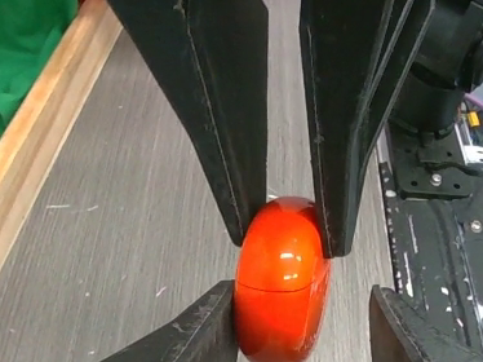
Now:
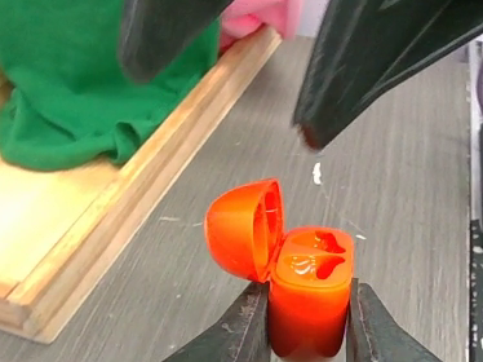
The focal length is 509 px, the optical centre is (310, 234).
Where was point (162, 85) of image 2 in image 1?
[14, 46]
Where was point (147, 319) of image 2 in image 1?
[57, 327]
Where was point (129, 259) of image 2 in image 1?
[20, 261]
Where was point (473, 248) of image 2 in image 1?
[385, 193]
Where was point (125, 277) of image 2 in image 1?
[20, 283]
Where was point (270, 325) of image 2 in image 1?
on the gripper
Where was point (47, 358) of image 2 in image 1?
out of view
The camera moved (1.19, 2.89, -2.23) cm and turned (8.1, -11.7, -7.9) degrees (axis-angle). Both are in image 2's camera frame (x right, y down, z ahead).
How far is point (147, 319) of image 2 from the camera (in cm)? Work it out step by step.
Same point in image 1: (57, 327)
Lens distortion: small
Corrected for the turn = (57, 327) rotated by (-8.1, 11.7, 7.9) degrees = (156, 366)
Shift in y = 366 - 319 = 47 px
Pixels from centre = 366 - 234 = 132 px
Depth = (focal length × move down - pixels from centre × move ahead) / shift = (509 × 2.89 - 132 × (-2.23)) / 47 = (1471.01 - (-294.36)) / 47 = 1765.37 / 47 = 37.6 cm
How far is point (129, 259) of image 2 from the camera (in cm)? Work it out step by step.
Same point in image 1: (20, 261)
Lens distortion: small
Corrected for the turn = (20, 261) rotated by (-8.1, 11.7, 7.9) degrees = (137, 298)
Shift in y = 298 - 259 = 39 px
Pixels from centre = 298 - 234 = 64 px
Depth = (focal length × move down - pixels from centre × move ahead) / shift = (509 × 2.89 - 64 × (-2.23)) / 39 = (1471.01 - (-142.72)) / 39 = 1613.73 / 39 = 41.4 cm
